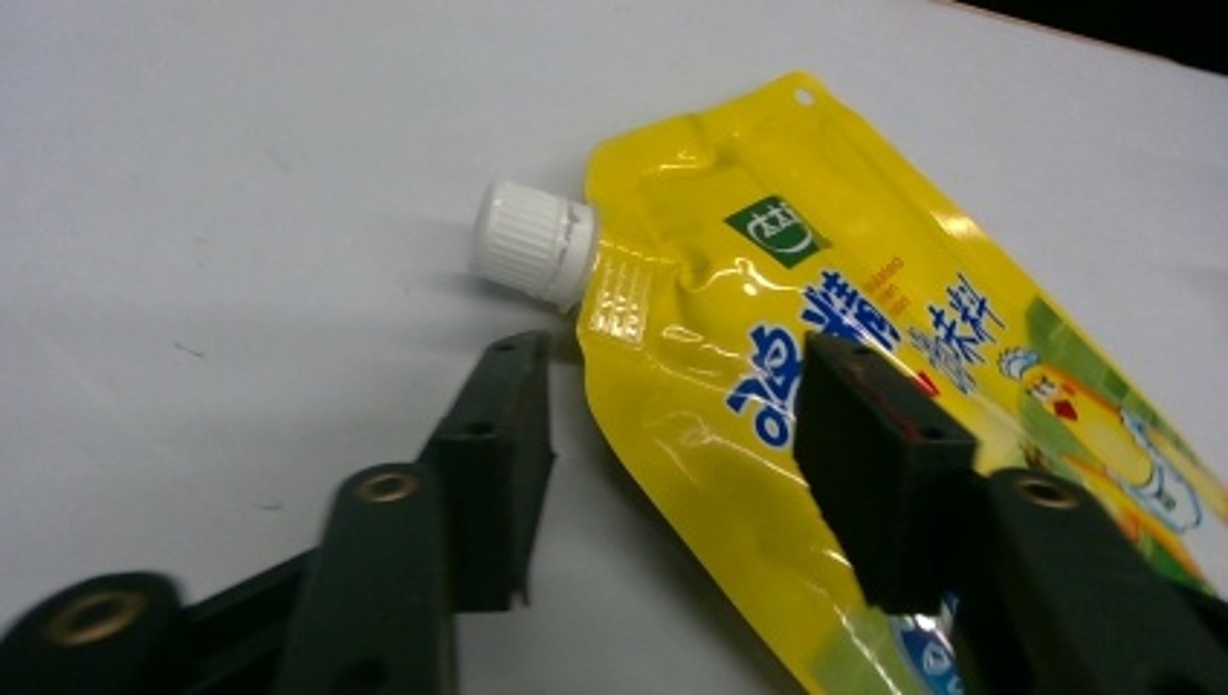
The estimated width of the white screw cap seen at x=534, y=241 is 1.8 cm.
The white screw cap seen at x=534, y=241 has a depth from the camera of 10.8 cm.
